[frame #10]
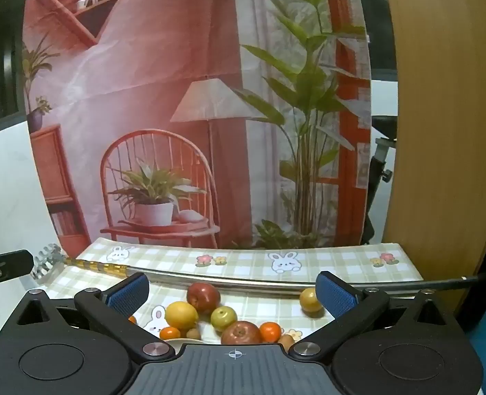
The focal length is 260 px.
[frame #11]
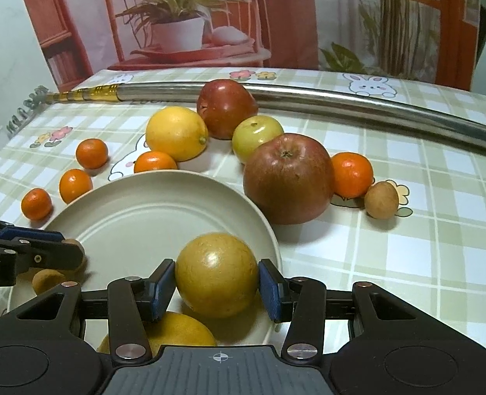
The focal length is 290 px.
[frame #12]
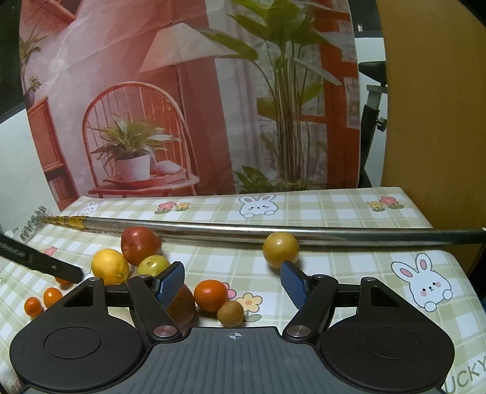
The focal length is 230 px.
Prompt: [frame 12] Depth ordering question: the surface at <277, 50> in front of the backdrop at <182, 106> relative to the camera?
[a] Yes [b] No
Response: a

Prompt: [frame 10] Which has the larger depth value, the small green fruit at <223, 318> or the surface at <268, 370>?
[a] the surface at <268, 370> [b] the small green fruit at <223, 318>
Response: b

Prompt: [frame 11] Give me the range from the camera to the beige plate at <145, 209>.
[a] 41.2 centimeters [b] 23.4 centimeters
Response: b

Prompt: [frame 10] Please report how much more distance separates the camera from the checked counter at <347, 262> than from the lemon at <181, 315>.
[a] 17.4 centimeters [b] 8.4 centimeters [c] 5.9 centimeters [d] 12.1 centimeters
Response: a

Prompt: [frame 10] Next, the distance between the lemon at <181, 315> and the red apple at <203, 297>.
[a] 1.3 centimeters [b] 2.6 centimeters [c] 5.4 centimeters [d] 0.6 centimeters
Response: c

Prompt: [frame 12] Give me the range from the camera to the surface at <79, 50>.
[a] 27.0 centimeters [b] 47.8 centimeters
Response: b

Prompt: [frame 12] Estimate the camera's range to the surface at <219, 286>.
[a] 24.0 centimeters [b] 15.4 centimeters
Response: a

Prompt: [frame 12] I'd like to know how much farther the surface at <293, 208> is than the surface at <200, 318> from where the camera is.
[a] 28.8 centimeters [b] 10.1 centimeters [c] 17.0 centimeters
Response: c

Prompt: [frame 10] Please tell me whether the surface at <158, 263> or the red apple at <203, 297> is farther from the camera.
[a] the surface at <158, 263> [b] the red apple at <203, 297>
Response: a

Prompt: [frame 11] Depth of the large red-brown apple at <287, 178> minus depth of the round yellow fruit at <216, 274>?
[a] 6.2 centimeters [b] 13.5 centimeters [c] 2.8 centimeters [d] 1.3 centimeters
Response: a

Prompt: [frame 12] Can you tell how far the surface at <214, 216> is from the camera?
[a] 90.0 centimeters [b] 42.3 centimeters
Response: b

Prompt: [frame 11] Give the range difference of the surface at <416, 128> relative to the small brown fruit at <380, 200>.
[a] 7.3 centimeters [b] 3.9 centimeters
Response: a

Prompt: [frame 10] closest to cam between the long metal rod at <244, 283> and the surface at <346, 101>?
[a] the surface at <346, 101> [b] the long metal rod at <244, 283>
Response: b

